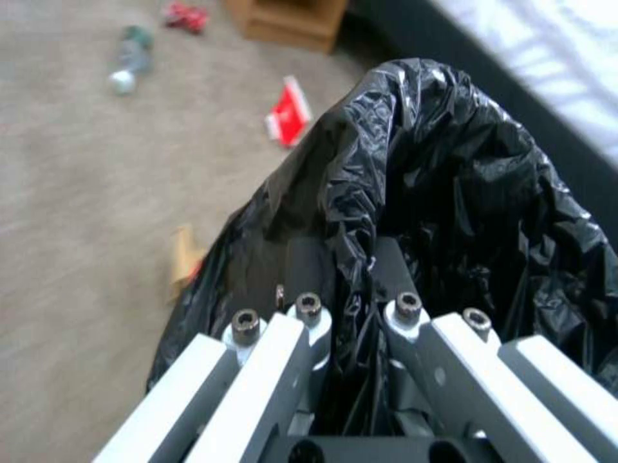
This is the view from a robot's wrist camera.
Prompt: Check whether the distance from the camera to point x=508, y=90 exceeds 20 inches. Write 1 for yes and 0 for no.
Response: 1

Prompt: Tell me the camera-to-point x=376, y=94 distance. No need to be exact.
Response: 6 inches

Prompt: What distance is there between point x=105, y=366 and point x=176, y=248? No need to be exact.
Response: 6 inches

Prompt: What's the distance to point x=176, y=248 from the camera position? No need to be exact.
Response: 18 inches

